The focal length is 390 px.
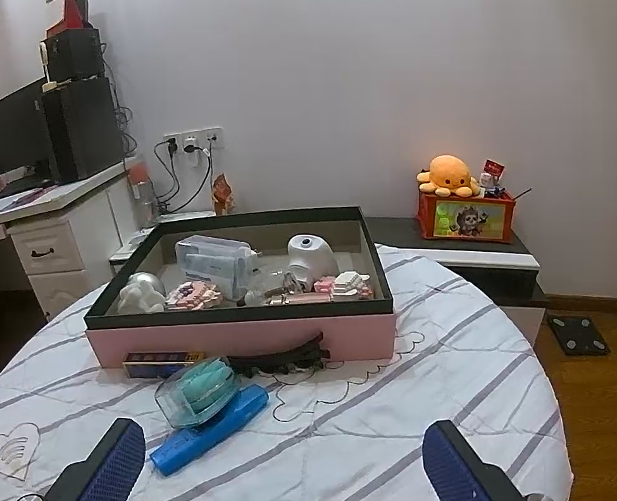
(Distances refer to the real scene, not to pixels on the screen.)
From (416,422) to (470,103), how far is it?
135.1 centimetres

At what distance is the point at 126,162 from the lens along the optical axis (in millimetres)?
1415

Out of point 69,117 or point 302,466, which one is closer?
point 302,466

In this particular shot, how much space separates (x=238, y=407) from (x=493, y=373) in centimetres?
21.5

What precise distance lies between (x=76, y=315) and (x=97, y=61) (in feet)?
4.17

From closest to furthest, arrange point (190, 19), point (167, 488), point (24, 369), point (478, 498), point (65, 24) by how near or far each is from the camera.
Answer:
point (478, 498), point (167, 488), point (24, 369), point (65, 24), point (190, 19)

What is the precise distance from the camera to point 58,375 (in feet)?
1.06

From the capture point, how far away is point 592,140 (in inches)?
49.18

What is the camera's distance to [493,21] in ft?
3.76

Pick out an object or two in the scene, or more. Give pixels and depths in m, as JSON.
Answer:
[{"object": "orange plush octopus", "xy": [446, 171], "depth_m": 1.223}, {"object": "low cabinet", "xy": [478, 260], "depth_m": 1.162}, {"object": "red box", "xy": [468, 216], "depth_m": 1.254}, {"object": "black scale", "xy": [576, 333], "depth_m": 1.371}]

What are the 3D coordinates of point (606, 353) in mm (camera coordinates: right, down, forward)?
(1276, 360, 1256)

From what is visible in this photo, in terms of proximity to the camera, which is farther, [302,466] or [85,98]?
[85,98]

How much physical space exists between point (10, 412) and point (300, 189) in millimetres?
1330

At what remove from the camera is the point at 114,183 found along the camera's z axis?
1332mm

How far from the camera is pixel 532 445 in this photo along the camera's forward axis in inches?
8.82

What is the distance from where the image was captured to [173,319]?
315 mm

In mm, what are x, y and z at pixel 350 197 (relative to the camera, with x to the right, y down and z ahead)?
(164, -210, 1507)

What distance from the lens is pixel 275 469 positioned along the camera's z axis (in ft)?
0.76
